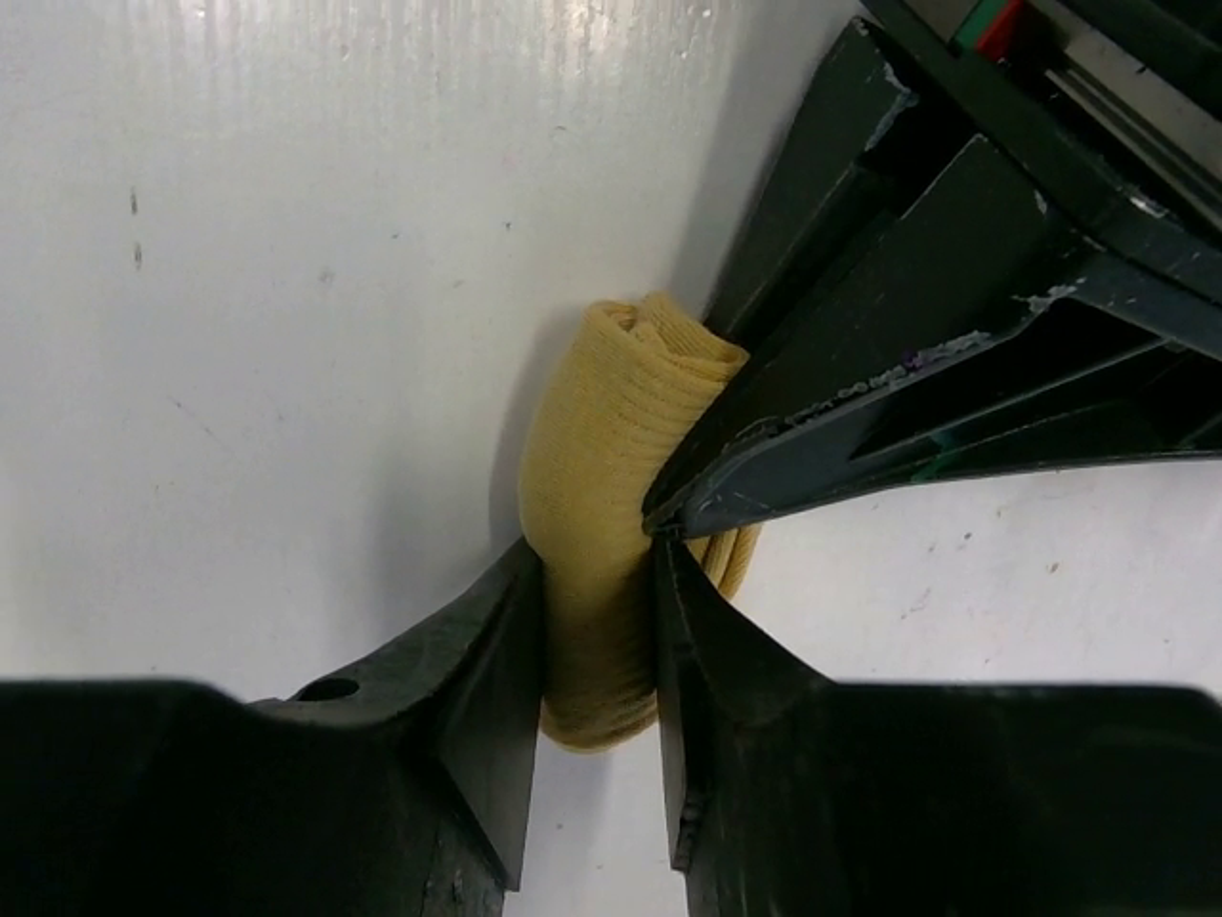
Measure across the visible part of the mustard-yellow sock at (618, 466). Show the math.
Physical size: about 8.0 cm
Endpoints: (551, 736), (662, 295)
Size in the image = sqrt((662 - 551)^2 + (736 - 295)^2) = 455 px
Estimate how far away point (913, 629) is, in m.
0.187
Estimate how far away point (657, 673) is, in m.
0.131
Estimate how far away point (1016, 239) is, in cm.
7.6
